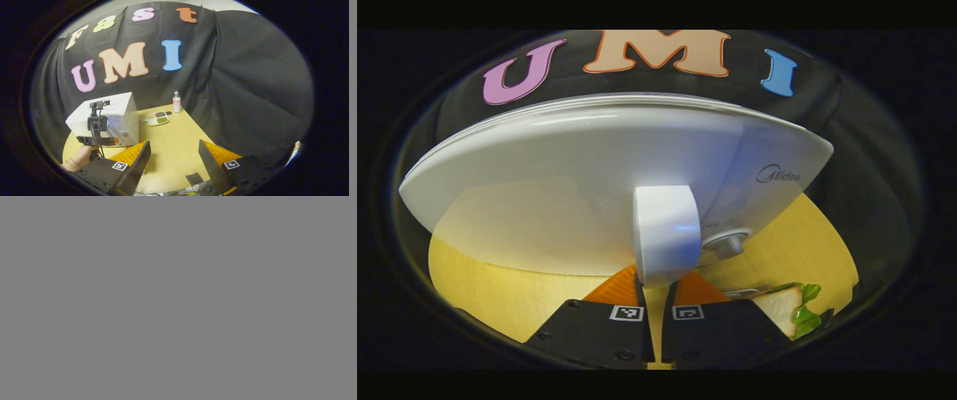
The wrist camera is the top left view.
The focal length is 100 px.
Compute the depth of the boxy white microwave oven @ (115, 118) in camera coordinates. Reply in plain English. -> I'd estimate 13.0 inches.
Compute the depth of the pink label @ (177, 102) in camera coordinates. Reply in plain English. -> Approximately 27.5 inches.
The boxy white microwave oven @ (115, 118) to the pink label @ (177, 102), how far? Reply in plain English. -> Approximately 18.1 inches.
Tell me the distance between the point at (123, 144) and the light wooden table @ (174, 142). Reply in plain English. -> Estimated: 11.5 inches.
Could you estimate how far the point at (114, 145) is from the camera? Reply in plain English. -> I'd say 16.0 inches.
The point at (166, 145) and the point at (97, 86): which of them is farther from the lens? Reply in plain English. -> My answer is the point at (97, 86).
